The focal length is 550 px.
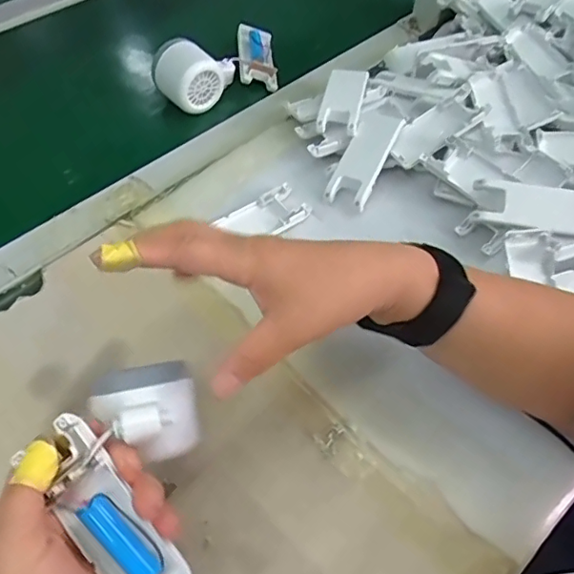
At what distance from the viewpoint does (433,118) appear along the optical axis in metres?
0.509

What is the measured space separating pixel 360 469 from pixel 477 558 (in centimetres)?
9.0

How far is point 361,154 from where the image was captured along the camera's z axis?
1.638 feet

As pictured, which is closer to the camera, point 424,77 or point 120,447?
point 120,447

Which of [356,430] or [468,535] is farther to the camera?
[356,430]

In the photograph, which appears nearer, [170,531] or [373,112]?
[170,531]

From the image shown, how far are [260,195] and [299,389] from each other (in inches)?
7.39

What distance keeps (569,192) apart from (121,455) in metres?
0.407

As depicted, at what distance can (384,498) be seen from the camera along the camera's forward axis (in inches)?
14.44

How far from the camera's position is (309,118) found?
0.524m

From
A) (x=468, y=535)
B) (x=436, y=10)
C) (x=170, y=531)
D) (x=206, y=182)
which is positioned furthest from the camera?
(x=436, y=10)

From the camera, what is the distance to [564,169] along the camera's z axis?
0.467m

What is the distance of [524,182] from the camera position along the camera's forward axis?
0.469m

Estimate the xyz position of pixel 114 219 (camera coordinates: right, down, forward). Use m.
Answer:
(-0.151, -0.059, 0.481)

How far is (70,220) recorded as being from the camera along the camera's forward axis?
1.565 feet

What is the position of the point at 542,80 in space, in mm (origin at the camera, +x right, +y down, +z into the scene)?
(255, -206, 544)

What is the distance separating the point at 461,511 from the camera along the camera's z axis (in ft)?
1.188

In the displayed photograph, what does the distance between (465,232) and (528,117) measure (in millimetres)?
140

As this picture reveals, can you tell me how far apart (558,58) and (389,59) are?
0.171m

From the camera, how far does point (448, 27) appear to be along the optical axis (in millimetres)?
617

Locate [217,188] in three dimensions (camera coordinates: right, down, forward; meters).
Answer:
(-0.064, -0.091, 0.504)

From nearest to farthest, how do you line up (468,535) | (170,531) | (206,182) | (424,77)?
(170,531), (468,535), (206,182), (424,77)

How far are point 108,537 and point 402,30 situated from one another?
0.615 m
